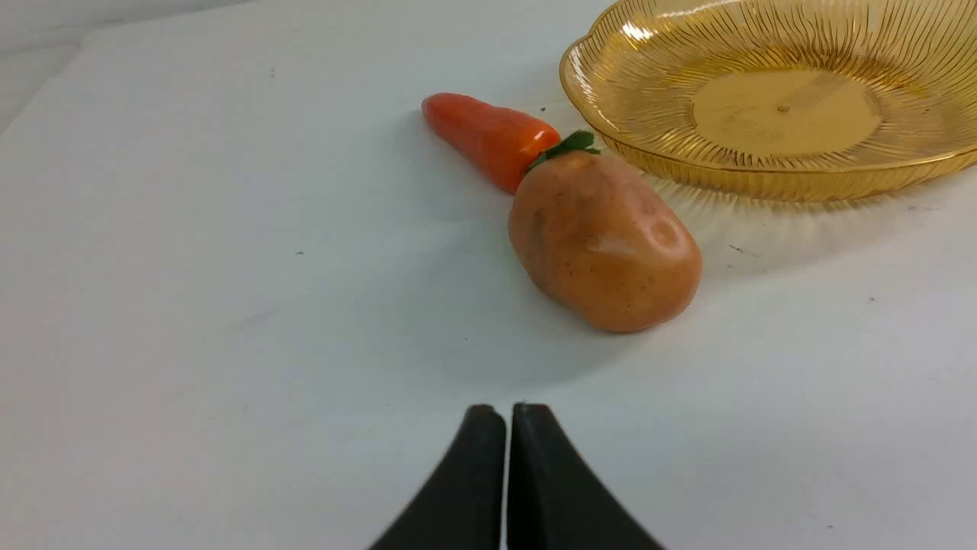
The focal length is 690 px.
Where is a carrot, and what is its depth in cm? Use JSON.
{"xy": [504, 138], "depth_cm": 35.4}
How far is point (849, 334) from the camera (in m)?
0.274
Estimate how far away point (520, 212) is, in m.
0.284
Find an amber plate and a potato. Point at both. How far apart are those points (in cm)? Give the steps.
Amber plate: pixel (781, 100), depth ~ 40.4 cm
Potato: pixel (605, 247), depth ~ 25.3 cm
Offset across the image ~ 15.8 cm
Depth offset = 40.4 - 25.3 = 15.1 cm
Total distance = sqrt(offset across the image**2 + depth offset**2) = sqrt(15.8**2 + 15.1**2) = 21.9 cm
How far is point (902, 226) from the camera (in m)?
0.316
